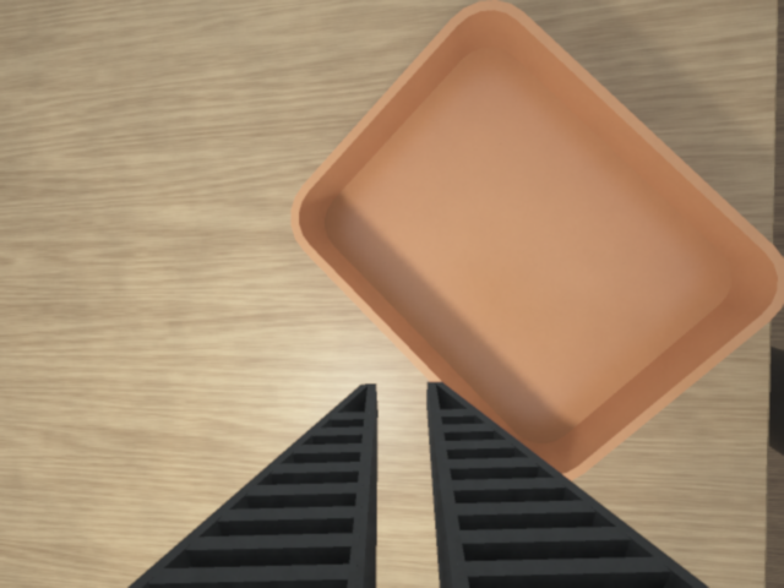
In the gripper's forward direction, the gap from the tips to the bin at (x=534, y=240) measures 27.6 centimeters.
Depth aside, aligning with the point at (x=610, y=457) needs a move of 17.4 centimeters right and 24.2 centimeters down.
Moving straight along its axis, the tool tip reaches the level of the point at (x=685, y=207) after 25.3 centimeters.
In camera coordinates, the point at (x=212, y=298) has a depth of 45.3 centimeters.
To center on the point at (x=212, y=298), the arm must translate left.
